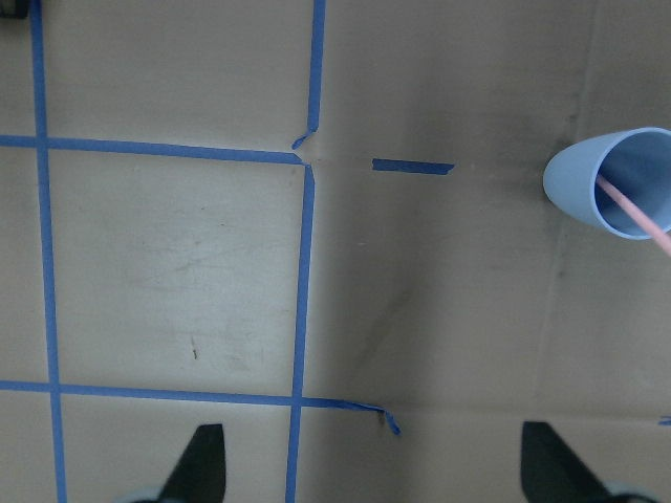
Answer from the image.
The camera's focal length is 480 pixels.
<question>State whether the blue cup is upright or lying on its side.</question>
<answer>The blue cup appears to be standing upright, seen at an angle from above.</answer>
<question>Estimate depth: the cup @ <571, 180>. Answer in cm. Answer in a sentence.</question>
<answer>The cup @ <571, 180> lies at roughly 37.3 cm from the camera.</answer>
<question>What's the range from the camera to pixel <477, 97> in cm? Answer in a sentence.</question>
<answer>From where the picture was taken, pixel <477, 97> is about 42.9 cm away.</answer>
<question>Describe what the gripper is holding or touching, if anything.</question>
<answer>The gripper doesn't appear to be holding anything, as there is only bare surface between its two dark fingers.</answer>
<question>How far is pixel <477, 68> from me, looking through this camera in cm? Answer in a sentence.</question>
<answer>From where the picture was taken, pixel <477, 68> is about 42.4 cm away.</answer>
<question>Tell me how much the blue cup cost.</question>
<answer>Can't tell from the photo.</answer>
